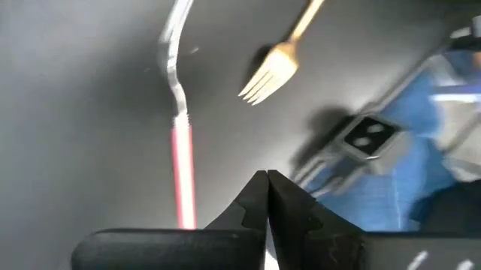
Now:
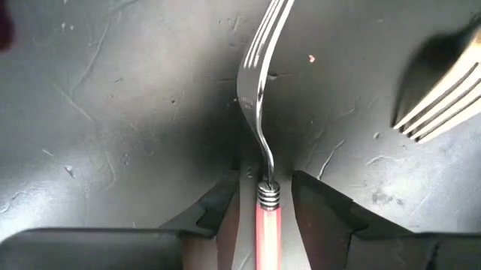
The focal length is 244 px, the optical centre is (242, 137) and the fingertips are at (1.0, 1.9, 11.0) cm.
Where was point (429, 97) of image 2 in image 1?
[253, 80]
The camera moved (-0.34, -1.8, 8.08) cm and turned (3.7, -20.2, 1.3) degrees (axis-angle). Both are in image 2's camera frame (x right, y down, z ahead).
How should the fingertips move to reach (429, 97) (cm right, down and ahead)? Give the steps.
Match in image 1: (253, 80)
Lens distortion: small
With the camera's turn undone = (253, 80) rotated by (-3.7, 20.2, -1.3) degrees = (342, 91)
Shift in x = 342 - 429 = -87 px
Pixels from centre = 342 - 242 = 100 px
Depth = (focal length * move right - pixels from centre * move ahead) / shift = (244 * (-0.34) - 100 * 8.08) / (-87) = (-82.96 - 808) / (-87) = -890.96 / (-87) = 10.2 cm
Right of the camera = (x - centre x) * depth / focal length = (429 - 242) * 10.2 / 244 = 7.8 cm
Down from the camera = (y - centre y) * depth / focal length = (97 - 137) * 10.2 / 244 = -1.7 cm
Offset = (right, down, depth) - fingertips = (7.8, -1.7, 10.2) - (1.0, 1.9, 11.0) = (6.8, -3.6, -0.8) cm
Between the fingers? no
